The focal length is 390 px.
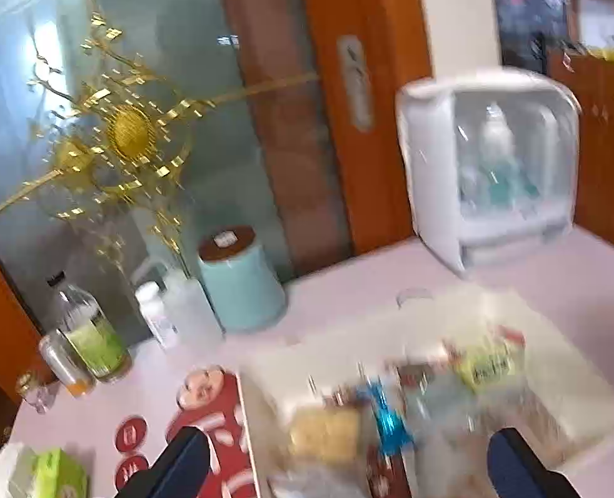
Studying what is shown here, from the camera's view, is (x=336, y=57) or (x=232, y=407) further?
(x=336, y=57)

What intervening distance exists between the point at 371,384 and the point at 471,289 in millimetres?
162

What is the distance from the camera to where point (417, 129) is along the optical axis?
0.520 metres

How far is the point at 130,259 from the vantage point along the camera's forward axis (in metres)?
0.606

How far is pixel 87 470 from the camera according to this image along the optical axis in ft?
1.282

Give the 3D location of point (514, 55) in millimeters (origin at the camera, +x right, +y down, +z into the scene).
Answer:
(1506, -1590, 2399)

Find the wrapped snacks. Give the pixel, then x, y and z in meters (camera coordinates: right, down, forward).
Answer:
(397,455), at (0.083, 0.191, 0.314)

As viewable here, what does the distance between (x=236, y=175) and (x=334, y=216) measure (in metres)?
0.188

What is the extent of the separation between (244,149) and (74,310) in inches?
14.04

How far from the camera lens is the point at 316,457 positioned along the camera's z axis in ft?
1.039

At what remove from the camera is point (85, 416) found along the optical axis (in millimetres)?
484

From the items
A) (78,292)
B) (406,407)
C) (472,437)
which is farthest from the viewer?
(78,292)

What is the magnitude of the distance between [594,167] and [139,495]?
228.7 centimetres

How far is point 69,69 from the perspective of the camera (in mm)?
443

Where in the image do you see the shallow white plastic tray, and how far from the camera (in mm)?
[584,387], 273 mm

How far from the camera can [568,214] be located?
0.530m

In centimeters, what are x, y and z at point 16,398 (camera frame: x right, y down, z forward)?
(-60.3, 25.8, 57.4)

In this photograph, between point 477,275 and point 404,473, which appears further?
point 477,275

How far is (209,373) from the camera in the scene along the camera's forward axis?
0.508 metres
